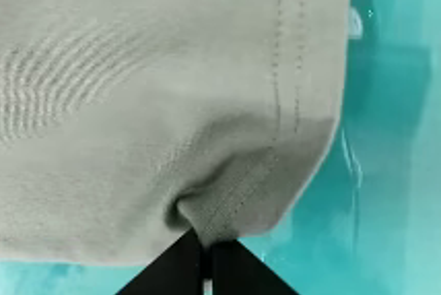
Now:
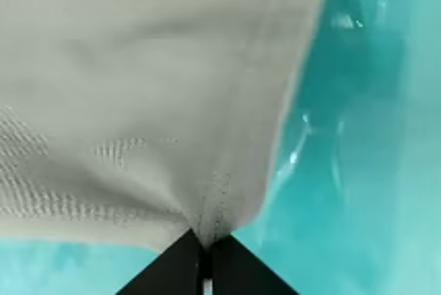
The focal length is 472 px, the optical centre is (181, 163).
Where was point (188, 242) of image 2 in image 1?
on the gripper
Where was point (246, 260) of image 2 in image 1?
on the gripper
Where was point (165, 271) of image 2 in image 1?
on the gripper
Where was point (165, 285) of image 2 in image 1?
on the gripper
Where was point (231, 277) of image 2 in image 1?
on the gripper
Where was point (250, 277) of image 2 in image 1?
on the gripper
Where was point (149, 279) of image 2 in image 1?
on the gripper
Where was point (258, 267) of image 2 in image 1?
on the gripper
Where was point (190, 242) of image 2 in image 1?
on the gripper
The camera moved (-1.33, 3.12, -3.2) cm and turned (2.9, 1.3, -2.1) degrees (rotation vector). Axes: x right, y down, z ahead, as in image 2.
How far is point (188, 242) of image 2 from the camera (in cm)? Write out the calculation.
Match in image 1: it moves with the camera, so can't triangulate
Depth by eye ≈ 14.8 cm
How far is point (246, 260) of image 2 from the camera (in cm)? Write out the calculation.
Match in image 1: it moves with the camera, so can't triangulate
Depth by eye ≈ 13.3 cm
